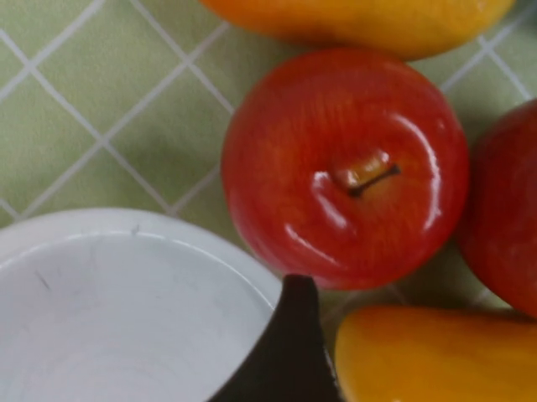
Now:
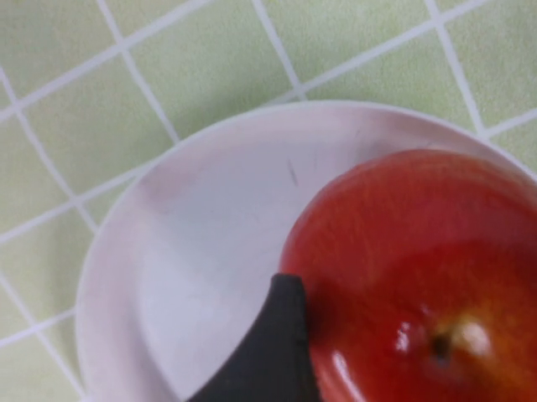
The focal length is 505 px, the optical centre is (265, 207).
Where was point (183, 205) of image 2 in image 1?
out of view
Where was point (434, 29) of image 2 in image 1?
[102, 147]
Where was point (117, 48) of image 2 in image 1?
out of view
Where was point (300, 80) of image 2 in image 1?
[17, 211]
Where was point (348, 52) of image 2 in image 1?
[45, 180]
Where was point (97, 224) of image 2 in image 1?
out of view
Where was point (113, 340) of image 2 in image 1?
out of view
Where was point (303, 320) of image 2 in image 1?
on the gripper
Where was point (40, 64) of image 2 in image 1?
out of view
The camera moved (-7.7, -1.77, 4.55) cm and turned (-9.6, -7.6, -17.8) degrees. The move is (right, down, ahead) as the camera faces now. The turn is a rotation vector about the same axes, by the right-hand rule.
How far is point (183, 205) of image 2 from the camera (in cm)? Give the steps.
Match in image 1: out of view, so can't triangulate
Depth ~ 18.5 cm
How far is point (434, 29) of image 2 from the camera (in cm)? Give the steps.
Match in image 1: (102, 147)
Lens distortion: small
With the camera's turn undone = (102, 147) rotated by (9.6, 7.6, 17.8) degrees = (206, 25)
Shift in x = 206 - 434 = -228 px
Pixels from centre = 206 - 265 = -59 px
Depth = (focal length * move right - pixels from centre * move ahead) / shift = (505 * (-7.7) - (-59) * 4.55) / (-228) = (-3888.5 - (-268.45)) / (-228) = -3620.05 / (-228) = 15.9 cm
